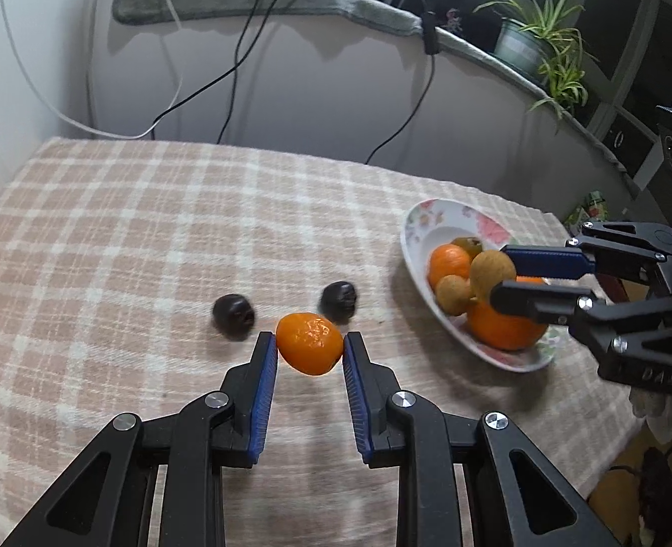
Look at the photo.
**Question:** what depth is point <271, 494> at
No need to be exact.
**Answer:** approximately 12 centimeters

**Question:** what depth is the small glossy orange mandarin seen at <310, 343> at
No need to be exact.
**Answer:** approximately 11 centimeters

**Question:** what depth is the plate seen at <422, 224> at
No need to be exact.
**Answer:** approximately 26 centimeters

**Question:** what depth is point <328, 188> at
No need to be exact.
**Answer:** approximately 29 centimeters

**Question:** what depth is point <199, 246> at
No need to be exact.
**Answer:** approximately 20 centimeters

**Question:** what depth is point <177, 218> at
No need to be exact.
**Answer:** approximately 21 centimeters

